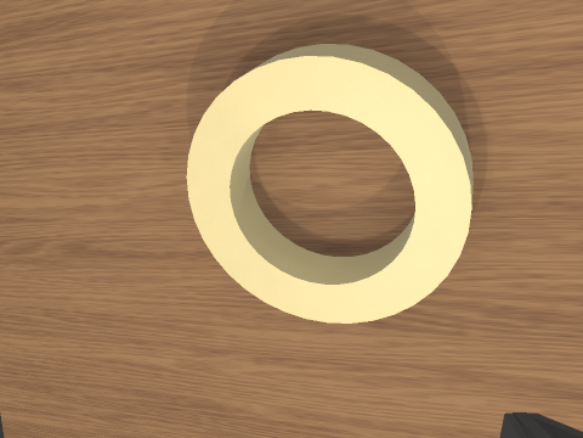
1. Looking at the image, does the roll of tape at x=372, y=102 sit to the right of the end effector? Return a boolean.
true
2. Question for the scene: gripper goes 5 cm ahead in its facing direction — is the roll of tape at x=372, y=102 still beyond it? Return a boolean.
true
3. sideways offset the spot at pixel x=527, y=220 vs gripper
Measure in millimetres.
right 108 mm
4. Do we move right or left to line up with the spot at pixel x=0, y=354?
left
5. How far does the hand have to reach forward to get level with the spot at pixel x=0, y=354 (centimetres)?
about 25.8 cm
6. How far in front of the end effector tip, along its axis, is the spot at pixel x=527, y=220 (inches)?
about 5.4 in
